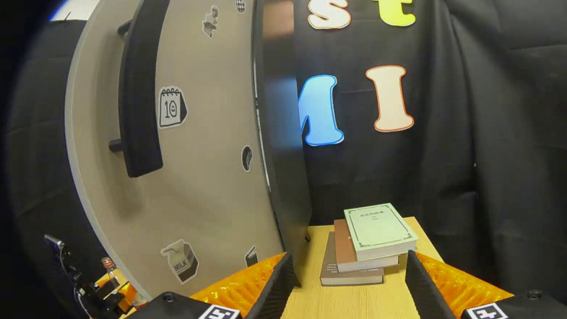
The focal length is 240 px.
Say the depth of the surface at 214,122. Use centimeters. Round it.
Looks like 28 centimeters.
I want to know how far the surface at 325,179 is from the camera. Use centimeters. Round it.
I'd estimate 87 centimeters.
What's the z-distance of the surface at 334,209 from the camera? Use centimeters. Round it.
87 centimeters from the camera.
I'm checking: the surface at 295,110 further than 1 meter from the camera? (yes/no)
no
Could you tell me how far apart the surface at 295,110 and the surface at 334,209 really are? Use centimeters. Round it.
Approximately 47 centimeters.
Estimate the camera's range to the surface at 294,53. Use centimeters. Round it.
About 67 centimeters from the camera.
